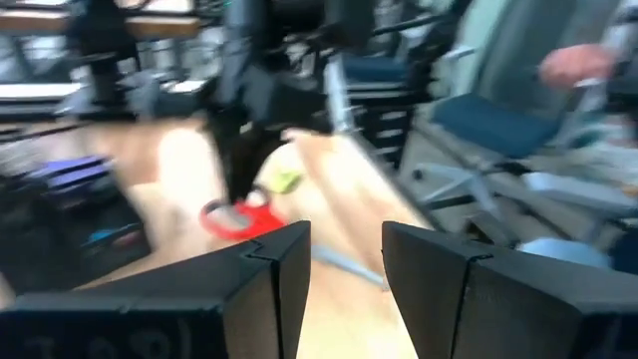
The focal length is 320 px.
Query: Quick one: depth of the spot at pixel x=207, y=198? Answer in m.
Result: Close to 0.38 m.
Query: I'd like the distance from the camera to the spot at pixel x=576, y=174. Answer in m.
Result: I'd estimate 1.86 m.
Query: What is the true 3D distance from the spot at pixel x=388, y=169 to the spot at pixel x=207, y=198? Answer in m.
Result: Close to 0.25 m.
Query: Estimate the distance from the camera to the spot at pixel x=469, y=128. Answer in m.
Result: Somewhere near 1.61 m.
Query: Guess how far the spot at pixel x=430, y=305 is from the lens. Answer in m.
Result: Roughly 0.08 m from the viewpoint.
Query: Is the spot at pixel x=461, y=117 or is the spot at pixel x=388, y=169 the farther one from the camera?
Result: That would be the spot at pixel x=461, y=117.
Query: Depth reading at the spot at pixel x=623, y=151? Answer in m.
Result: The depth is 1.69 m.
